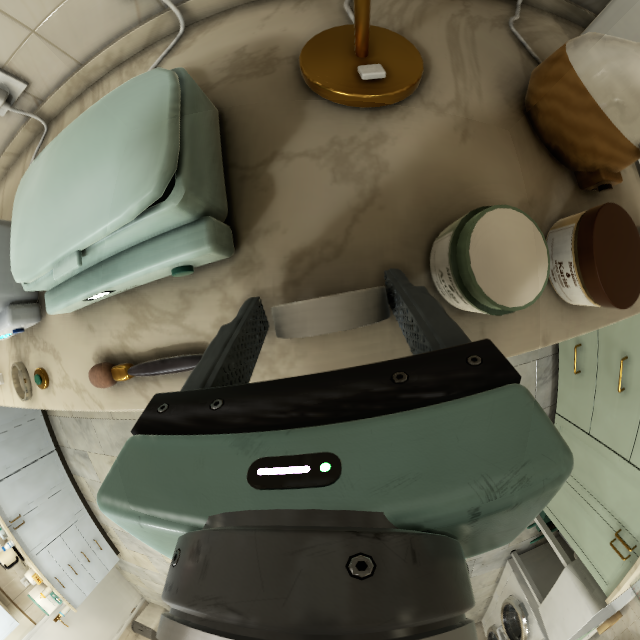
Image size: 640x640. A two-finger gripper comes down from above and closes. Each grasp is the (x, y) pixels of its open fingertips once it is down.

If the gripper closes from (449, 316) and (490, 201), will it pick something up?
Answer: Yes

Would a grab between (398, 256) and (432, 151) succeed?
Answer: No

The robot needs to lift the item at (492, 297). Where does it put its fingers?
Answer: [[467, 197], [496, 328]]

